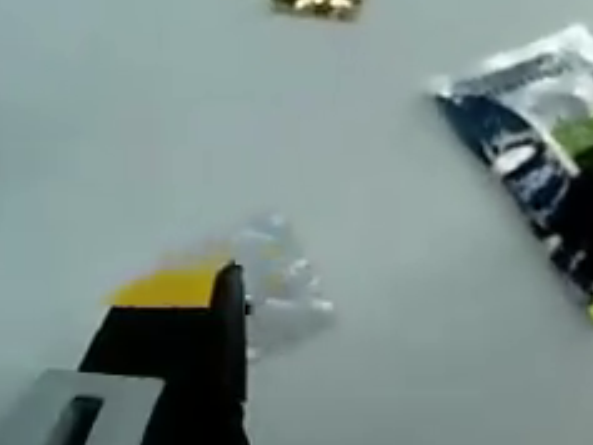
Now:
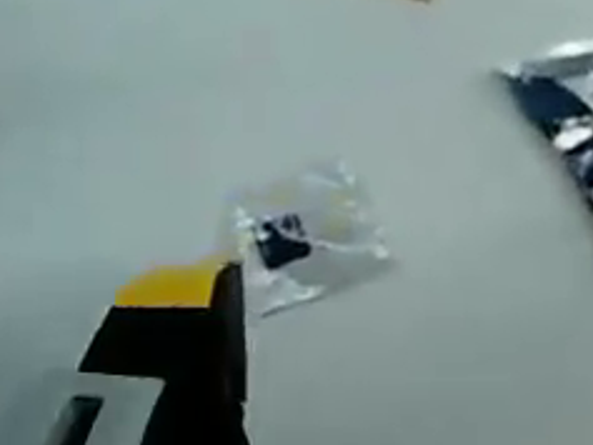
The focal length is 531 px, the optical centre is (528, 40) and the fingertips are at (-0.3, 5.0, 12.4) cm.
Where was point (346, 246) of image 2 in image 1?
[287, 301]
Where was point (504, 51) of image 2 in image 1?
[435, 68]
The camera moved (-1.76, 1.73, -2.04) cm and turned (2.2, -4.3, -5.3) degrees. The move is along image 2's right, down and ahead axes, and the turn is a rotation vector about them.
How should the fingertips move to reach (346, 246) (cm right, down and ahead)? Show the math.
In image 1: (287, 301)
Lens distortion: too large to triangulate
Depth by eye: about 20.9 cm
Right of the camera: about -7.9 cm
Down from the camera: about 9.0 cm
Offset = (right, down, depth) - fingertips = (-7.9, 9.0, 20.9) - (-0.3, 5.0, 12.4) = (-7.6, 4.0, 8.5) cm
Would closing now pinch that exact spot? no
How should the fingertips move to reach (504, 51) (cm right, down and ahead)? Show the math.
In image 1: (435, 68)
Lens distortion: small
Corrected for the turn = (435, 68) rotated by (-2.2, 4.3, 5.3) degrees = (472, 81)
Shift in x = 472 - 504 = -32 px
Pixels from centre = 472 - 528 = -56 px
Depth = (focal length * move right - pixels from centre * move ahead) / shift = (531 * (-1.76) - (-56) * (-2.04)) / (-32) = (-934.56 - 114.24) / (-32) = -1048.8 / (-32) = 32.8 cm
Right of the camera = (x - centre x) * depth / focal length = (504 - 528) * 32.8 / 531 = -1.5 cm
Down from the camera = (y - centre y) * depth / focal length = (51 - 40) * 32.8 / 531 = 0.7 cm
Offset = (right, down, depth) - fingertips = (-1.5, 0.7, 32.8) - (-0.3, 5.0, 12.4) = (-1.2, -4.3, 20.4) cm
Would closing now pinch that exact spot? no
